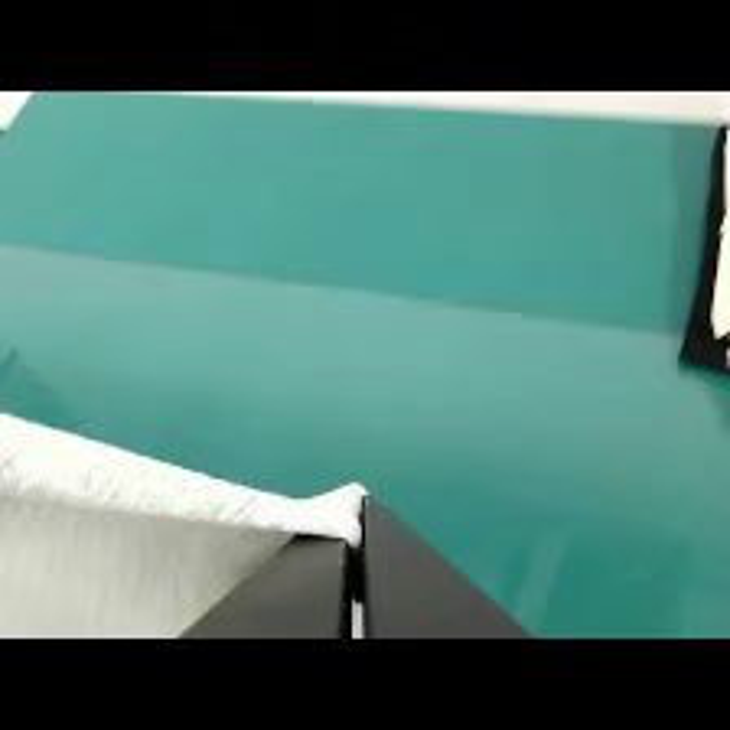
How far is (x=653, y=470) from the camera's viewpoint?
0.64 m

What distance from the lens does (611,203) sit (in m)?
0.81

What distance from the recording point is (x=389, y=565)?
128 millimetres

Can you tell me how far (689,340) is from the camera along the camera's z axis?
700mm

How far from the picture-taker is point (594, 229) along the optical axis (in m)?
0.80

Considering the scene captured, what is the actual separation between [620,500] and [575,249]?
288 millimetres

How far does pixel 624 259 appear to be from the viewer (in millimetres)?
766

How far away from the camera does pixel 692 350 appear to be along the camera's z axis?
0.69 metres

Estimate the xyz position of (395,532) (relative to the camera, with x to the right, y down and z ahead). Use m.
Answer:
(0.015, 0.025, 0.144)

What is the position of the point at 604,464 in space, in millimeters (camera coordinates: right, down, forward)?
(252, 52, 654)

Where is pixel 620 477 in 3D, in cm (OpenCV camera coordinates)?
(26.2, 6.2, 64.4)

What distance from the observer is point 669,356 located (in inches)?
27.37

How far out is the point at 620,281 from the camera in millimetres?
751
